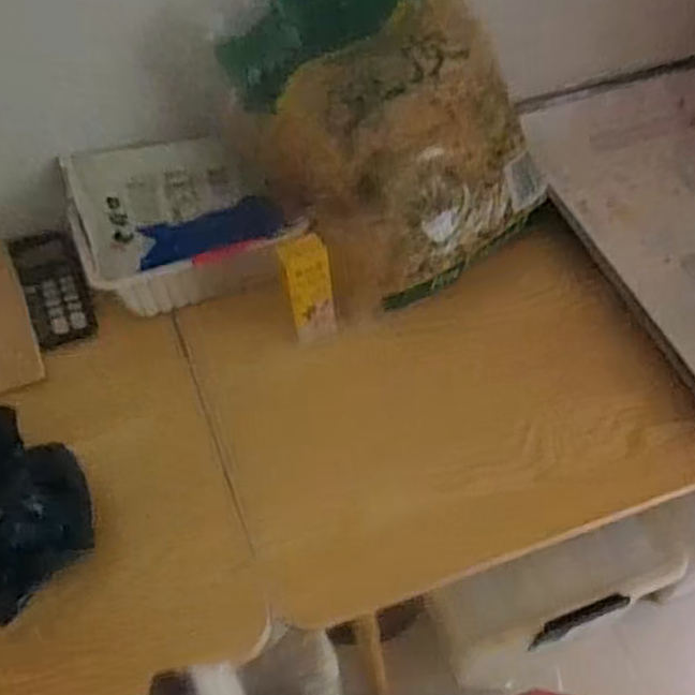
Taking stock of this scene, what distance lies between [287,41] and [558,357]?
46.3 centimetres

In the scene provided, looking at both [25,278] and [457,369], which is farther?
[25,278]

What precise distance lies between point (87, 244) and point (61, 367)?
14.2 centimetres

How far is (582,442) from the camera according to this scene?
75.2 cm

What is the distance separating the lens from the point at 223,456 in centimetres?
76.3

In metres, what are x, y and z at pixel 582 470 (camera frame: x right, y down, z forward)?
(0.259, 0.135, 0.743)

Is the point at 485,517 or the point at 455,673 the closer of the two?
the point at 485,517

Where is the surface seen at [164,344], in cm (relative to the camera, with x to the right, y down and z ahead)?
(-21.5, 0.6, 88.9)

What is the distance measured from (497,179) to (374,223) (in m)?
0.158

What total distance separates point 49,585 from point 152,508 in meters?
0.118

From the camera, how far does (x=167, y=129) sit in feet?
3.023

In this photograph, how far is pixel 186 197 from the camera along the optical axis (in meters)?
0.929

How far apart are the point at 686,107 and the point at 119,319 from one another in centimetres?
87.9

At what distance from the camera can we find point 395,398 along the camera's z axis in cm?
79.0

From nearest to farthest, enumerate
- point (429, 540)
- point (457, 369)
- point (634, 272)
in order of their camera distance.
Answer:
point (429, 540) < point (457, 369) < point (634, 272)

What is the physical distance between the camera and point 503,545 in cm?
71.6

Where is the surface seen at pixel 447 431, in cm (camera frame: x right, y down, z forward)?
(11.0, 9.4, 75.6)

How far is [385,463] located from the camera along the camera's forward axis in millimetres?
743

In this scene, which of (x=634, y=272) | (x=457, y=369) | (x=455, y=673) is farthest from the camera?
(x=455, y=673)

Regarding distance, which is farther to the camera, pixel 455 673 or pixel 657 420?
pixel 455 673

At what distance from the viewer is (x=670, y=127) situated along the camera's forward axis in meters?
1.114

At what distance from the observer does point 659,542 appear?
1073 mm

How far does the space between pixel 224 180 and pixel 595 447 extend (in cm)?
54.0
